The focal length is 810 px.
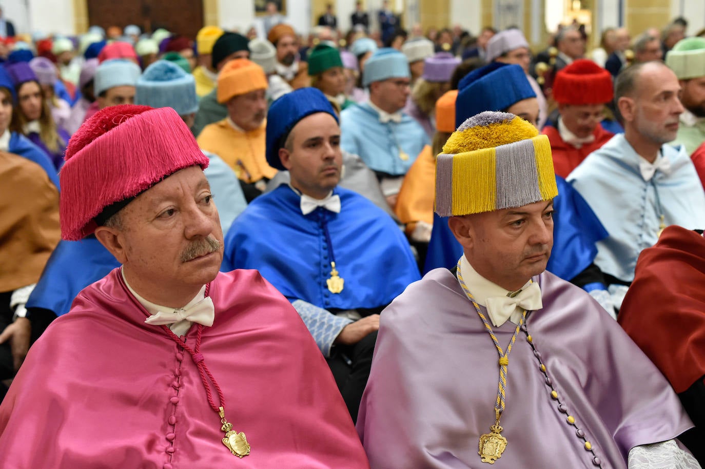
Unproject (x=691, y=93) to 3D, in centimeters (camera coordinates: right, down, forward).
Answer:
(256, -107, 612)

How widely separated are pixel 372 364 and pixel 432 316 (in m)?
0.27

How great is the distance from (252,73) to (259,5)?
60.5ft

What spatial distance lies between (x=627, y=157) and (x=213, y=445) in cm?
330

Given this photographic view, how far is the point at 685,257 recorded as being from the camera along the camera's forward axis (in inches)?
124

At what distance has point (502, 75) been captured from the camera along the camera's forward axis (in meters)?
4.39

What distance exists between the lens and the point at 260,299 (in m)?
2.73

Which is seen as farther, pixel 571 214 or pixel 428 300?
pixel 571 214

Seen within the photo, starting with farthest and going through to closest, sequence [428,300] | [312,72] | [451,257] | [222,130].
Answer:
[312,72] → [222,130] → [451,257] → [428,300]

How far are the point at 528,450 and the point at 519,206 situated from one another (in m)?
0.75

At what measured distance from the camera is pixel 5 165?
459 cm

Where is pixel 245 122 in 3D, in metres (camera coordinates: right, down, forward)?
(-0.90, -0.94, 6.84)

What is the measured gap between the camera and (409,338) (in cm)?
258

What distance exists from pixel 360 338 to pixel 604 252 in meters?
1.75

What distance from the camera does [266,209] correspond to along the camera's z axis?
4211 millimetres

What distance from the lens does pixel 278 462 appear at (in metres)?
2.44

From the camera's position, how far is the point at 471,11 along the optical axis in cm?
2164

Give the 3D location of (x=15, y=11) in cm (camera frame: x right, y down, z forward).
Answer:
(-949, -630, 2289)

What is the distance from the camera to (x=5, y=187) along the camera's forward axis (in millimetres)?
4527

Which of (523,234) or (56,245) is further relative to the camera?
(56,245)

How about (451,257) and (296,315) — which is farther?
(451,257)

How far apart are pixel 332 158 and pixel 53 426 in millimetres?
2286

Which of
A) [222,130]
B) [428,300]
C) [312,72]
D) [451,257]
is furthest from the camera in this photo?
[312,72]
